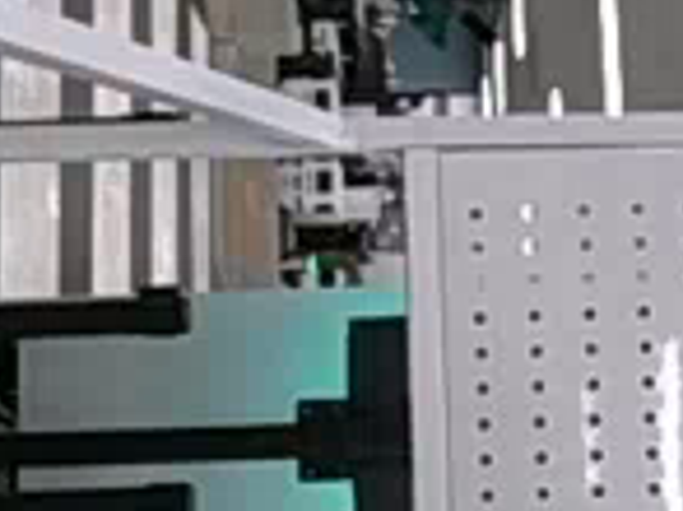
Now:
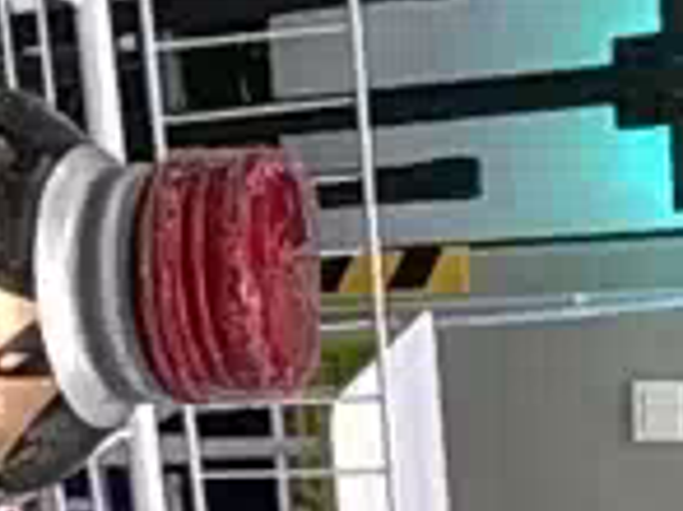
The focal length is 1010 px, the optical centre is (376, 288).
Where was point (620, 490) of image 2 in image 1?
out of view
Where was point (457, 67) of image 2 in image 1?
[198, 380]
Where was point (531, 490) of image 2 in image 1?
out of view
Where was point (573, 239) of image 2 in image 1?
out of view
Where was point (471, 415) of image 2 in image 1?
out of view
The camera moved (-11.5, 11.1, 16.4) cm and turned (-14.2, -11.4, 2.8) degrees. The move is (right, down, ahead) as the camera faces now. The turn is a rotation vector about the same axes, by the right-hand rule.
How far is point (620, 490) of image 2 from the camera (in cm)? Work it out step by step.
Match in image 1: out of view, so can't triangulate
Estimated depth: about 200.7 cm
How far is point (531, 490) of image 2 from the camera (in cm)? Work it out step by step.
Match in image 1: out of view, so can't triangulate
Estimated depth: about 206.2 cm
